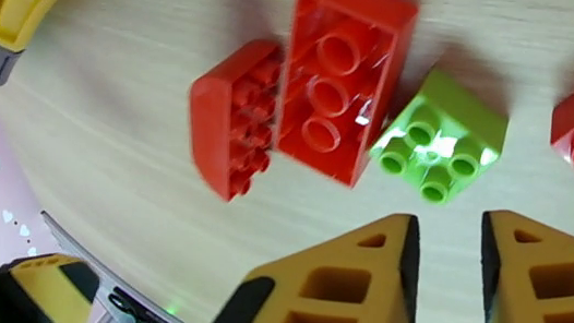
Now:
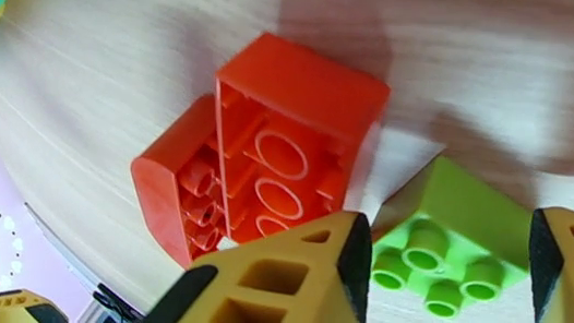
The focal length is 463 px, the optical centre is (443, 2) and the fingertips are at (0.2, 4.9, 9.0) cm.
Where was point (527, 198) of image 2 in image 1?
[496, 98]
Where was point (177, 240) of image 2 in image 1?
[219, 163]
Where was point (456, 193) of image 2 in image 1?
[447, 89]
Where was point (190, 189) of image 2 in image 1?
[240, 103]
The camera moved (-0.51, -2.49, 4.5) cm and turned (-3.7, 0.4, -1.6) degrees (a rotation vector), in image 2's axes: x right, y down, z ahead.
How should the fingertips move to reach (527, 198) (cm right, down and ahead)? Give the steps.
Match in image 1: (496, 98)
Lens distortion: too large to triangulate
Depth by eye ≈ 10.3 cm
Right of the camera ≈ 2.0 cm
Down from the camera ≈ 4.7 cm
Offset = (right, down, depth) − fingertips = (2.0, 4.7, 10.3) − (0.2, 4.9, 9.0) = (1.8, -0.2, 1.3) cm
Between the fingers? maybe
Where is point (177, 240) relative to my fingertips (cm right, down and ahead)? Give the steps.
Match in image 1: (219, 163)
Lens distortion: too large to triangulate
Depth by eye ≈ 10.6 cm
Right of the camera ≈ -8.1 cm
Down from the camera ≈ 7.2 cm
Offset = (right, down, depth) − fingertips = (-8.1, 7.2, 10.6) − (0.2, 4.9, 9.0) = (-8.3, 2.3, 1.6) cm
Between the fingers? no
